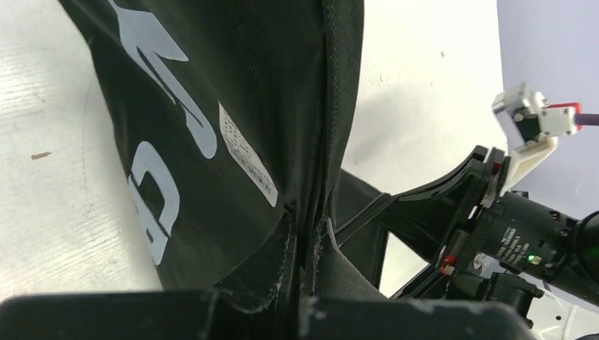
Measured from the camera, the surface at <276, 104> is 4.8 in away.
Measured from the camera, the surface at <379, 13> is 18.8 in away.
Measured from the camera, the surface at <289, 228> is 4.8 in away.
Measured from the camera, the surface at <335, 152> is 4.3 in away.
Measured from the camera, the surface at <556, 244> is 10.3 in away.
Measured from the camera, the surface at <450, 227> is 11.8 in away.
